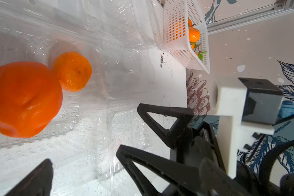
> Should the TCP slide left or right to align with the large orange near [19, 98]? Format: JSON
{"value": "left"}
> How far should I advance the hand so its fingertips are level with the large orange near [19, 98]? Measure in cm. Format: JSON
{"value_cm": 5.5}
